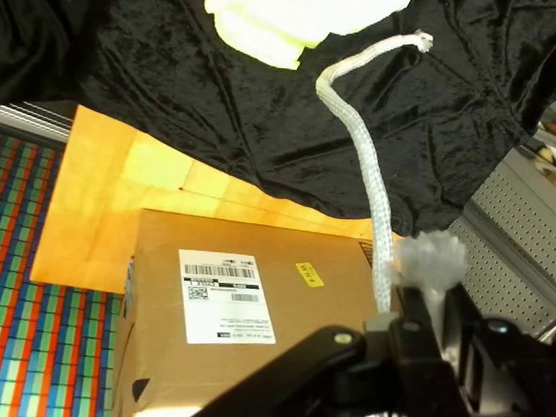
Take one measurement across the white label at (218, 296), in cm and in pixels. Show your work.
True size ≈ 9.9 cm
Edges: (183, 296), (264, 296)
Apparent size = 264 − 183 = 81 px
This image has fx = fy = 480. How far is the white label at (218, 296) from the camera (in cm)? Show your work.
Distance = focal length × true size / apparent size = 480 × 9.9 / 81 = 58.7 cm
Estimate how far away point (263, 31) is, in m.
0.540
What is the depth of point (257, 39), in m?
0.544
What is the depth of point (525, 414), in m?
0.095
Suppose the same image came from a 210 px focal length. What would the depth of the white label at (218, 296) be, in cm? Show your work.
Distance = focal length × true size / apparent size = 210 × 9.9 / 81 = 25.7 cm
